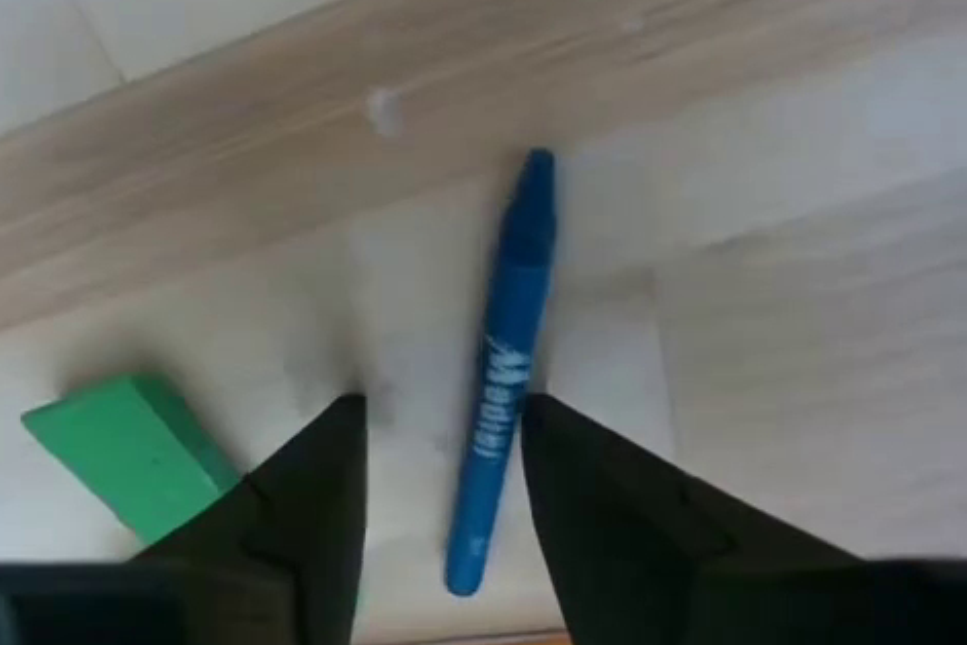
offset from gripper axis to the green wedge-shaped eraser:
5 cm to the left and 0 cm down
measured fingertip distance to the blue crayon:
1 cm
